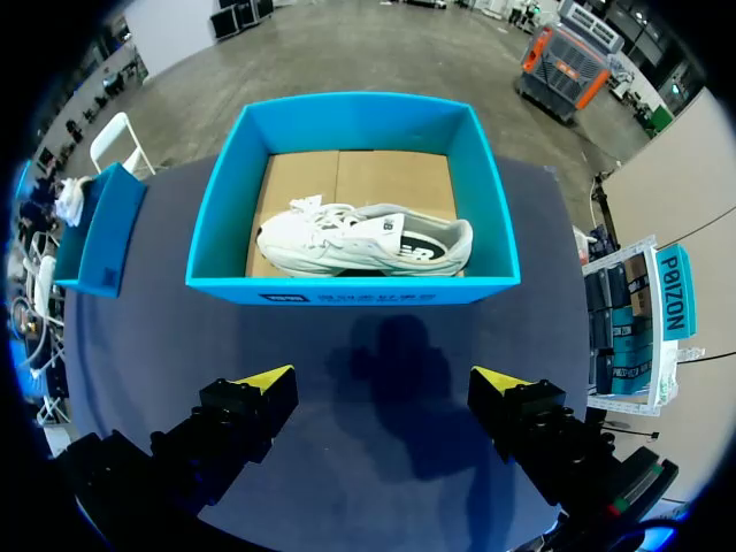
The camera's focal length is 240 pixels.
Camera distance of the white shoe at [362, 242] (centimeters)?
Roughly 25.4 centimeters

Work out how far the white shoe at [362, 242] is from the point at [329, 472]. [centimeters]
Roughly 35.0 centimeters

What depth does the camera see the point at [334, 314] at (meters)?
Roughly 0.349 meters

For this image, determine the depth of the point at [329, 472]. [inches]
Roughly 11.4 inches

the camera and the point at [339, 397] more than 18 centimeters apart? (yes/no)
Yes

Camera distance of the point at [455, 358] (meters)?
Roughly 0.349 meters

